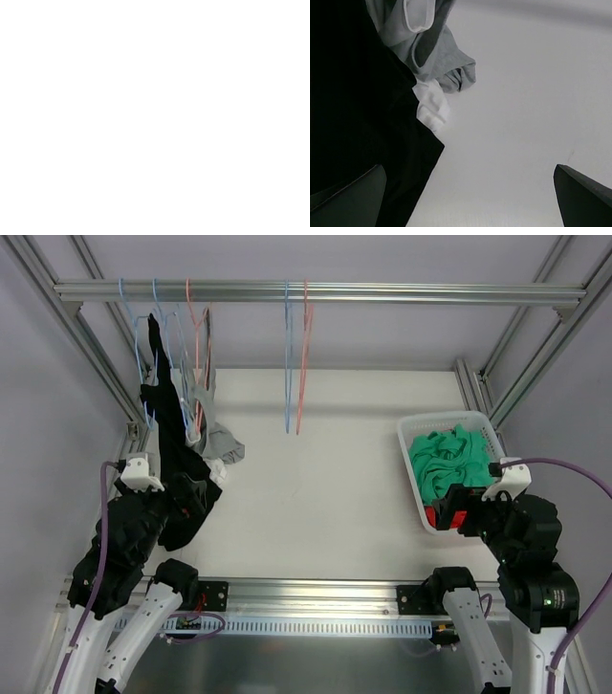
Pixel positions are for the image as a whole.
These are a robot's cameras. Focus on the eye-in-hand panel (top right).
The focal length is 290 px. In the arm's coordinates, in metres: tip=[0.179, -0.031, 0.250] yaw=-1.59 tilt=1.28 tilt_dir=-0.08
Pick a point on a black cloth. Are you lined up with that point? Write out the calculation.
Black cloth: pixel (344, 102)
Going straight down, the gripper lands at: (433, 222)
Error right in the image ~ -0.118 m
Error up in the image ~ 0.133 m
Image right, in the arm's axes = (cos(yaw), sin(yaw)) = (cos(-1.59), sin(-1.59)) = (-0.019, -1.000)
Image up, in the arm's axes = (-sin(yaw), cos(yaw)) = (1.000, -0.019)
Move = error right * image right + error up * image up = -0.118 * (-0.019, -1.000) + 0.133 * (1.000, -0.019) = (0.135, 0.115) m
New position = tip + move = (0.179, -0.031) + (0.135, 0.115) = (0.314, 0.084) m
Distance to move = sqrt(0.135**2 + 0.115**2) = 0.177 m
Lined up (within 0.02 m)? 0.177 >= 0.02, so no
